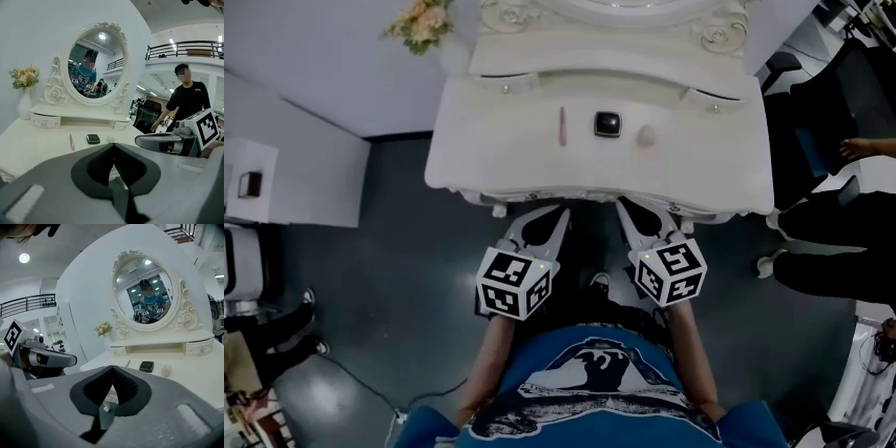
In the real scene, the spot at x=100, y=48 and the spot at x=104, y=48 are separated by 0.029 m, point to point.
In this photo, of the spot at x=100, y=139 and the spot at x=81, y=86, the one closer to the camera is the spot at x=100, y=139.
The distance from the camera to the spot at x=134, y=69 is 0.647 m.
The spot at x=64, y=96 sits 0.442 m from the camera.
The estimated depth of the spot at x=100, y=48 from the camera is 0.452 m.
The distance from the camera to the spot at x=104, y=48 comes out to 0.464 m.
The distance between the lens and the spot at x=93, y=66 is 0.485 m.
